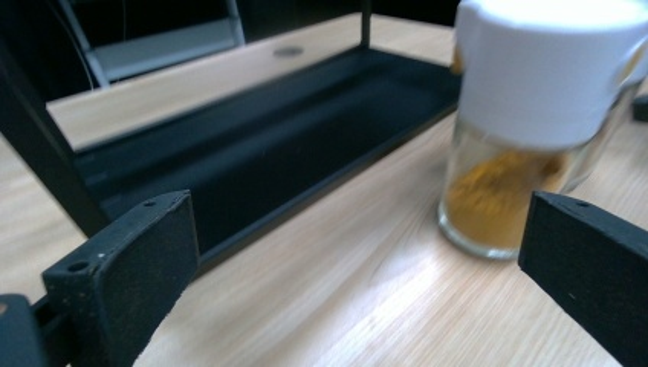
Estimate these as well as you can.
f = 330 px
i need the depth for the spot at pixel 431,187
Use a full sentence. The spot at pixel 431,187 appears at a camera distance of 266 millimetres.
